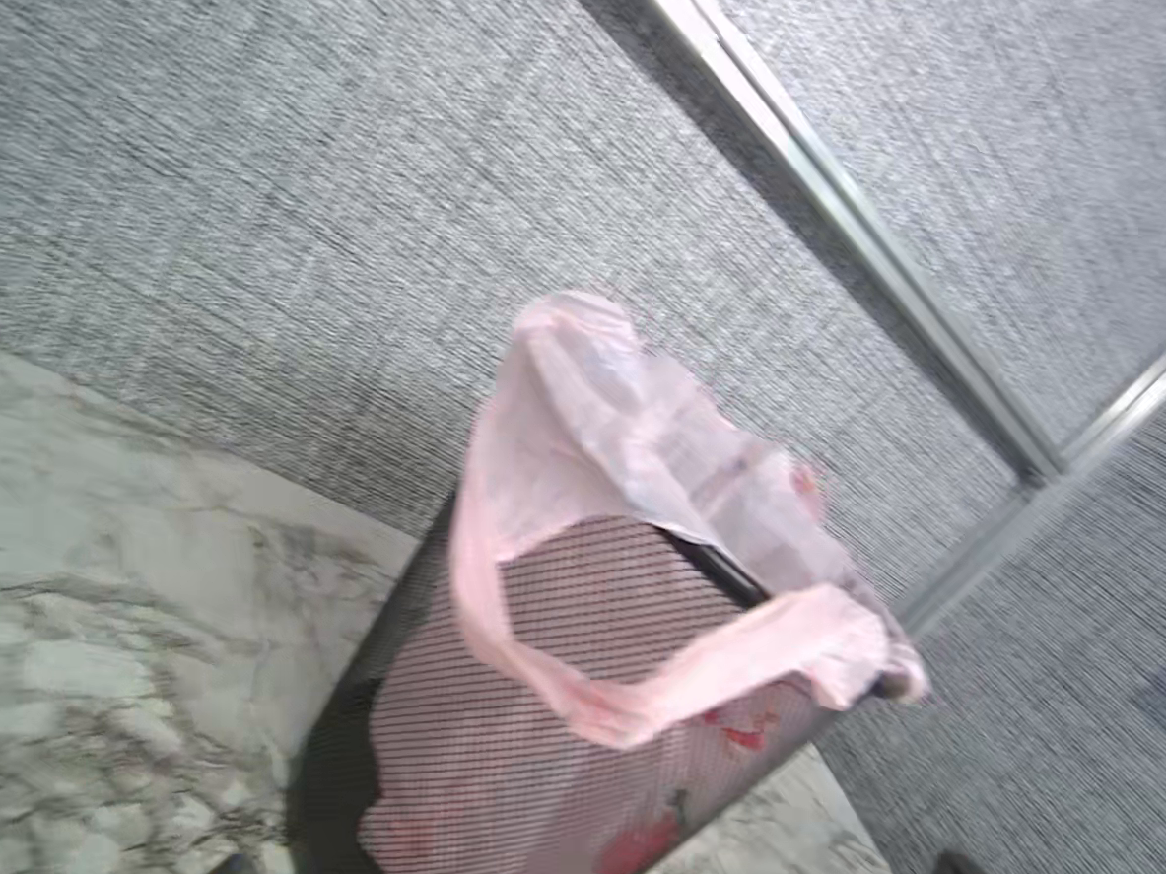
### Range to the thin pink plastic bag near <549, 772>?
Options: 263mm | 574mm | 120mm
263mm

